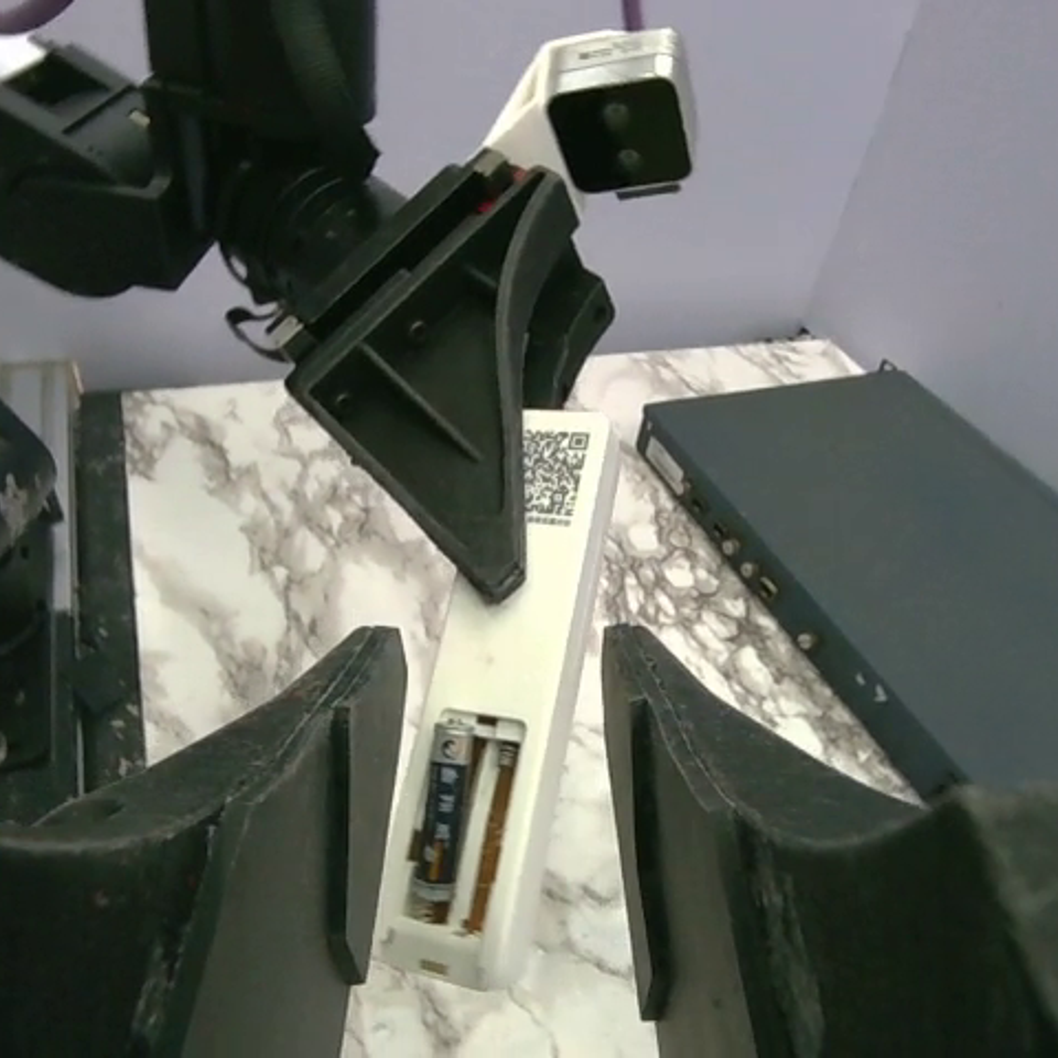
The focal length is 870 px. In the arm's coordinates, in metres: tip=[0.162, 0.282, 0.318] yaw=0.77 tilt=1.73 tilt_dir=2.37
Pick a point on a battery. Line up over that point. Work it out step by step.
Battery: pixel (450, 761)
Spot straight below the gripper: (448, 886)
Error right in the picture ≈ -0.002 m
Error up in the picture ≈ 0.023 m
Picture right, in the arm's axes = (cos(yaw), sin(yaw)) = (cos(0.77), sin(0.77)) = (0.718, 0.696)
Picture up, in the arm's axes = (-sin(yaw), cos(yaw)) = (-0.696, 0.718)
Move = error right · picture right + error up · picture up = -0.002 · (0.718, 0.696) + 0.023 · (-0.696, 0.718) = (-0.017, 0.015) m
New position = tip + move = (0.162, 0.282) + (-0.017, 0.015) = (0.145, 0.297) m
Length of the move = √((-0.017)² + 0.015²) = 0.023 m
Lined up before the move (within 0.02 m)? 0.023 ≥ 0.02, so no
